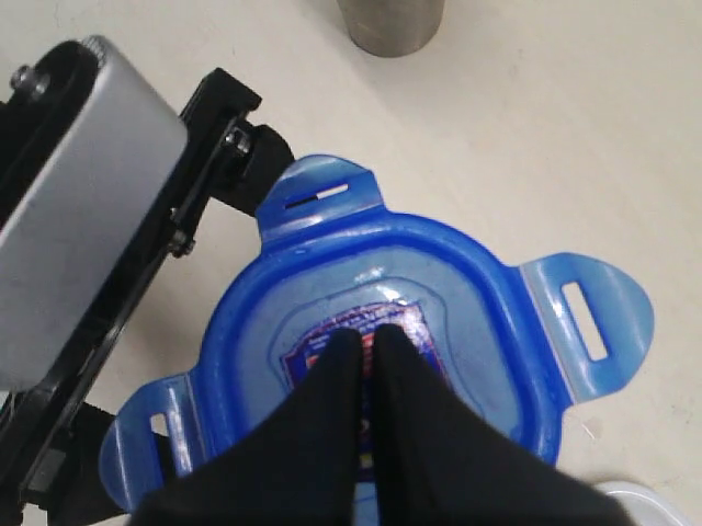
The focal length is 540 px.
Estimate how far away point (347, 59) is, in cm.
33.7
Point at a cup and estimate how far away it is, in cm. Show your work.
Location: (391, 23)
Edge pixels: (347, 29), (438, 29)
Size in the image = 438 - 347 = 91 px
True size ≈ 5.4 cm
Distance from the camera = focal length × true size / size in the image = 540 × 5.4 / 91 = 32.0 cm
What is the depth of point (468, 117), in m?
0.320
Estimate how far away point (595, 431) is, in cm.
27.8
